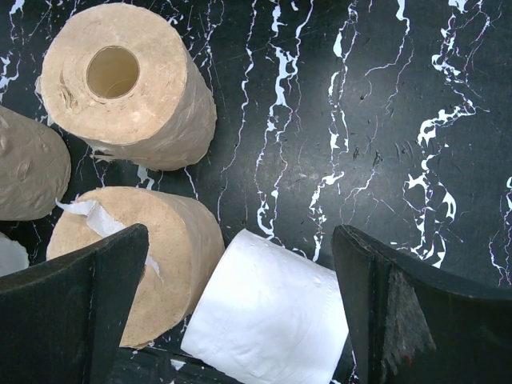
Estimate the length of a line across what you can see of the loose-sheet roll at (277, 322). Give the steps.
Physical size ≈ 9.9 cm
Edge pixels: (205, 288), (341, 352)
Size in the image = √((341 − 205)² + (352 − 288)²) = 150 px
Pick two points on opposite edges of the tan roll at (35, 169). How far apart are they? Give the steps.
Physical size ≈ 9.8 cm
Edge pixels: (35, 121), (35, 218)
Size in the image = 218 − 121 = 97 px
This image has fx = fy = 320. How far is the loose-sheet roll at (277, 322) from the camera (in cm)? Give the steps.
Depth = focal length × physical size ÷ size in the image = 320 × 9.9 ÷ 150 = 21.1 cm
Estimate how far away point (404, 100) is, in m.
0.311
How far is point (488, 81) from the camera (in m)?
0.305
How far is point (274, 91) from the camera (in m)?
0.324
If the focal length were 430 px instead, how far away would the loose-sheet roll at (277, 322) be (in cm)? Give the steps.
Depth = focal length × physical size ÷ size in the image = 430 × 9.9 ÷ 150 = 28.4 cm
